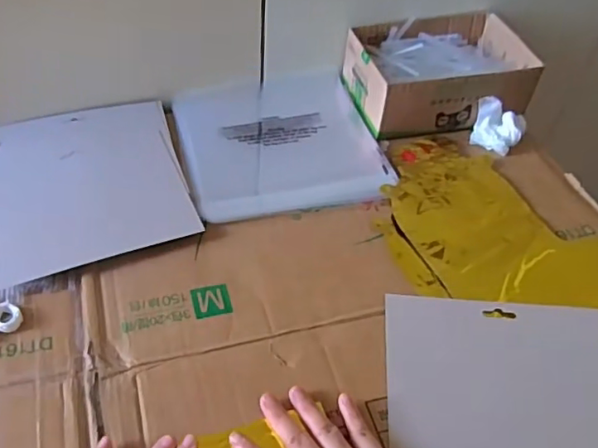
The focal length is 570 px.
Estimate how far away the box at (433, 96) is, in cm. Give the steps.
Edges: (343, 85), (542, 62)
Actual span: about 23.0 cm
Span in pixels = sqrt((542 - 343)^2 + (85 - 62)^2) = 200 px
Depth = focal length * actual span / span in pixels = 570 * 23.0 / 200 = 65.5 cm
